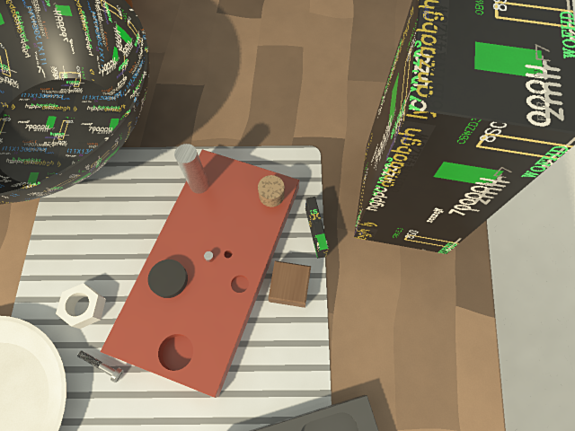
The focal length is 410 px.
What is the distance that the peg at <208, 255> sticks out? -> about 0.7 centimetres
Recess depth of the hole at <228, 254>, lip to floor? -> about 0.9 centimetres
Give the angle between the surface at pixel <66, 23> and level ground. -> about 57°
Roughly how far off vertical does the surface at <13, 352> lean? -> about 90°
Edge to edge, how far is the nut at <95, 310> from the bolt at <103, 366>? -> about 2.0 centimetres
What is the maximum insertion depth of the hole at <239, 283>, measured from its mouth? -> about 0.6 centimetres
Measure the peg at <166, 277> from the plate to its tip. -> about 0.8 centimetres
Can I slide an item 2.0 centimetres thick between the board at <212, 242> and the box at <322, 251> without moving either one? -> no
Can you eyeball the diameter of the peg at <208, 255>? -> about 0.8 centimetres
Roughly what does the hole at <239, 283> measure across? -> about 1.6 centimetres
